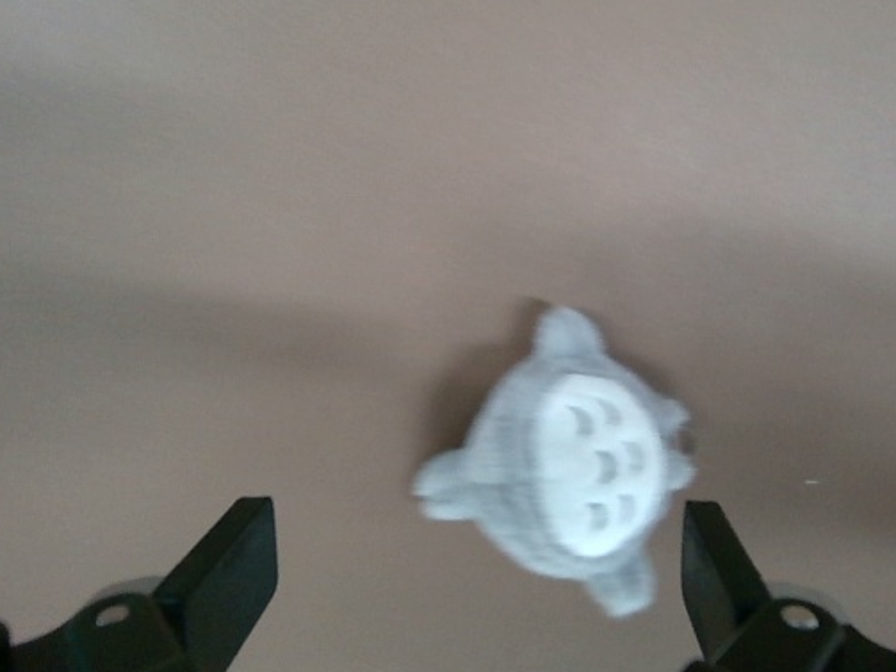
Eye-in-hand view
### How far should I advance the hand so its fingertips are level with the small plush toy @ (565,471)? Roughly is fine.
10 centimeters.

### Where's the small plush toy @ (565,471) relative to the claw, left or right?
Right.

